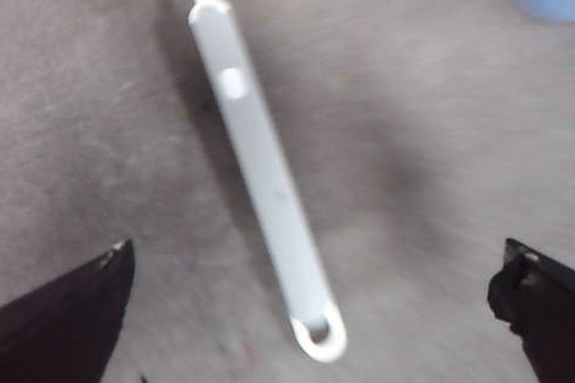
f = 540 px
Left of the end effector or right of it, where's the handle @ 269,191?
It's left for the handle @ 269,191.
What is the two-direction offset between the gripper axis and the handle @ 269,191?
Shift 0.023 m left and 0.030 m down.
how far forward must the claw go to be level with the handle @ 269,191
The handle @ 269,191: 0.113 m.
